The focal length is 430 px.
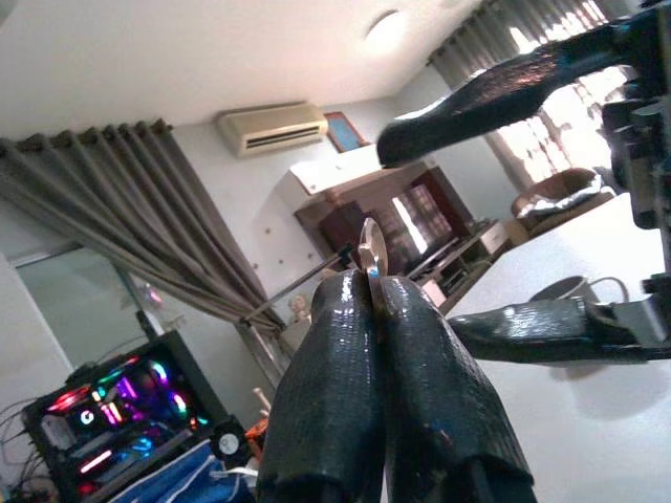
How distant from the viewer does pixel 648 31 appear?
12.4 cm

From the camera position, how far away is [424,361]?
0.208 ft

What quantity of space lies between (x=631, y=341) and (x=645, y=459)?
0.870 ft

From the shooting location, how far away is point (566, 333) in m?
0.132

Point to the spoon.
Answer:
(369, 253)

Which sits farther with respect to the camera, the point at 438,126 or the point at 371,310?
the point at 438,126

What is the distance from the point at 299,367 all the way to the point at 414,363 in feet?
0.057

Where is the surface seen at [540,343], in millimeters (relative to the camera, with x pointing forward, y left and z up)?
(133, -63, -29)

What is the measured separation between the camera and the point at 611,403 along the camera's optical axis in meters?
0.398

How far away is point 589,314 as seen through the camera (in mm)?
136

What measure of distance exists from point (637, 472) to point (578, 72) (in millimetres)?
316

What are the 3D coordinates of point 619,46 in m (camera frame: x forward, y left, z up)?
(0.127, -0.084, 0.062)

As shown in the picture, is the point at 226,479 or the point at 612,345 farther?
the point at 226,479

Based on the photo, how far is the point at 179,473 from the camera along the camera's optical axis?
0.761 metres

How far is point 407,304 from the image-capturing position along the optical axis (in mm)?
77

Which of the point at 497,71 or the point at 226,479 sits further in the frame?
the point at 226,479

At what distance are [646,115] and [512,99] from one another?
42mm

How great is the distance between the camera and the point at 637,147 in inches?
5.28
